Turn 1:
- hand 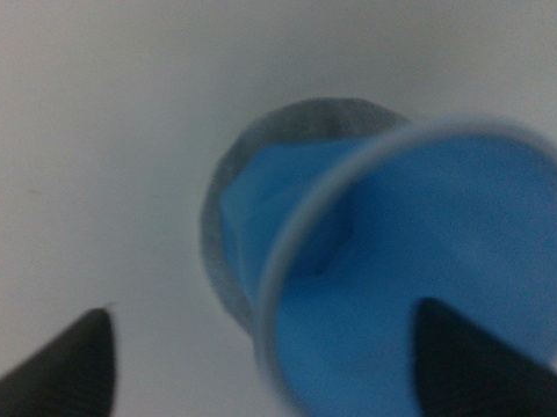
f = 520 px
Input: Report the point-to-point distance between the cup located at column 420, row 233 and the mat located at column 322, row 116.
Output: 0.056m
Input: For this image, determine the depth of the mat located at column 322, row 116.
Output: 0.184m
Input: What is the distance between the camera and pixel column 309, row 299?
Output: 0.190m
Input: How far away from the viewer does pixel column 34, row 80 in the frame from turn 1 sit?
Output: 0.168m
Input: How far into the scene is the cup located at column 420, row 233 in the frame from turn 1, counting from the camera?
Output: 0.193m
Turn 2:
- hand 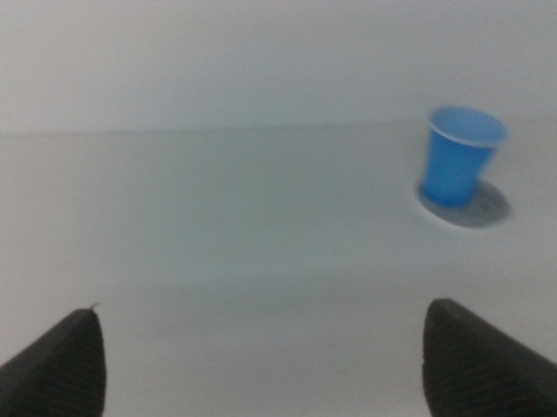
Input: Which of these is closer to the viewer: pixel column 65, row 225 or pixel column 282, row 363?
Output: Pixel column 282, row 363
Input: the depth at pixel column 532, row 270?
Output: 0.455m
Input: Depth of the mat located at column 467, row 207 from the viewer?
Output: 0.520m
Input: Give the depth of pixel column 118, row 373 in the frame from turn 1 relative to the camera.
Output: 0.177m
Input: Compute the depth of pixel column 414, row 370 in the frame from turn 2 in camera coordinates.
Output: 0.362m
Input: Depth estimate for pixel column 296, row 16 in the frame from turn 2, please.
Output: 0.557m
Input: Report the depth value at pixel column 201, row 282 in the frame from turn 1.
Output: 0.179m
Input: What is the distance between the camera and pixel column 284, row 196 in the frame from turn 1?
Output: 0.182m
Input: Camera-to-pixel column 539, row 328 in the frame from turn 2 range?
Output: 0.402m
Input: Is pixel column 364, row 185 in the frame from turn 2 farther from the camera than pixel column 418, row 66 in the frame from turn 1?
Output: Yes
